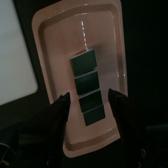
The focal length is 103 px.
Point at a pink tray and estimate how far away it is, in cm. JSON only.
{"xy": [52, 65], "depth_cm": 18.1}
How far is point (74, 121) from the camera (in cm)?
21.1
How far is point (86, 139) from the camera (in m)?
0.226
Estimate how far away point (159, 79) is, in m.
0.232
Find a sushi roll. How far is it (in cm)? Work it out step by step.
Pixel: (87, 88)
Edge pixels: (76, 86), (97, 79)
Span in pixels = sqrt((97 - 76)**2 + (86 - 79)**2) = 22 px
Actual span ~ 3.4 cm
Depth = focal length * actual span / span in pixels = 103 * 3.4 / 22 = 15.9 cm
